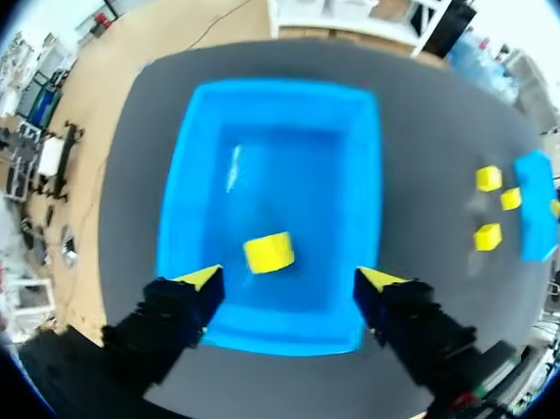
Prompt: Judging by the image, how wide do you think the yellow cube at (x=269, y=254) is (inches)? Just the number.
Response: 1.5

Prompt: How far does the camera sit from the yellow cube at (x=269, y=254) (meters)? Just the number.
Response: 0.160

